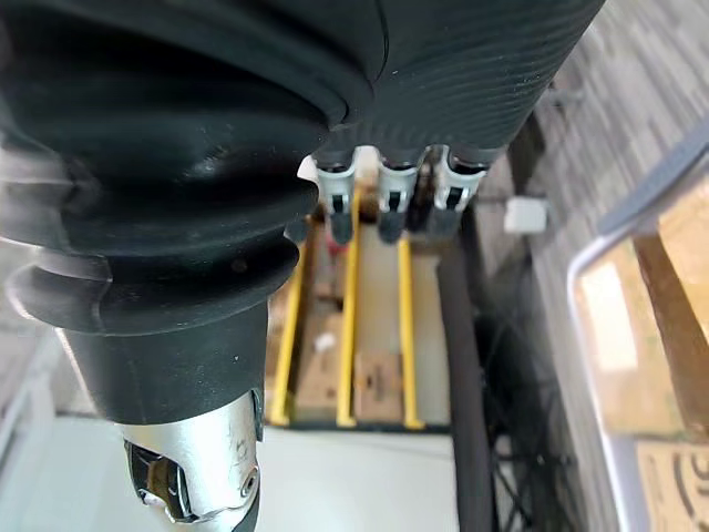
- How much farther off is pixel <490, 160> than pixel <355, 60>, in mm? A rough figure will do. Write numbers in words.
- Fifty-eight millimetres.
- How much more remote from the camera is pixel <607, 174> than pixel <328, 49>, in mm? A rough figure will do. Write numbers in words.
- One thousand five millimetres.
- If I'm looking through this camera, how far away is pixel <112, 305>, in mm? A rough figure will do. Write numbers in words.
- Sixty-seven millimetres.
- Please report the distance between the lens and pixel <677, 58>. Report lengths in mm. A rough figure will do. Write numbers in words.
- Seven hundred eighty-nine millimetres.
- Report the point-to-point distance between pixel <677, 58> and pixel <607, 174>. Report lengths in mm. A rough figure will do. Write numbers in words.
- Three hundred forty-three millimetres.
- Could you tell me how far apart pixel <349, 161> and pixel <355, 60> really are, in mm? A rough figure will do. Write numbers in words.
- Sixty-two millimetres.
